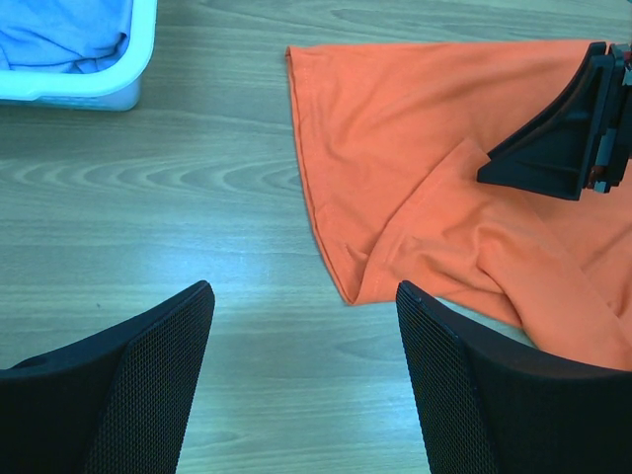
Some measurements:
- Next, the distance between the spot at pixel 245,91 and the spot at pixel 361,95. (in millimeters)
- Around 108 millimeters, point to point.
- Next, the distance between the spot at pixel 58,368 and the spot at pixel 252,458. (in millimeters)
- Around 284 millimeters, point to point.
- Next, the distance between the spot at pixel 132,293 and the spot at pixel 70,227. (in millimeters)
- Around 74 millimeters, point to point.
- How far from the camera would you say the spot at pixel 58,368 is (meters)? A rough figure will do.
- About 0.07 meters.
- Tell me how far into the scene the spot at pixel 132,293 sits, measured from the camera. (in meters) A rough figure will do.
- The spot at pixel 132,293 sits about 0.31 meters away.
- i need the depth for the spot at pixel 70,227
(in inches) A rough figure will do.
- Its depth is about 12 inches.
